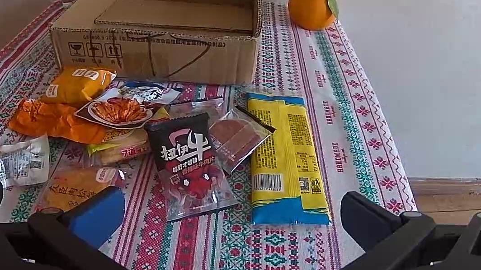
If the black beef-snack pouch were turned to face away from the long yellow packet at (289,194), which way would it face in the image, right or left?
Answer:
left
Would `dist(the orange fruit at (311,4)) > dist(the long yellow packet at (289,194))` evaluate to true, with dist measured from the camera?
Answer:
yes
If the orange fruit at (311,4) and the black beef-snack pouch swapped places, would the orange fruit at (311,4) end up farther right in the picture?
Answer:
no
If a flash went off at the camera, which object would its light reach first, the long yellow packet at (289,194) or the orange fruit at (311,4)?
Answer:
the long yellow packet
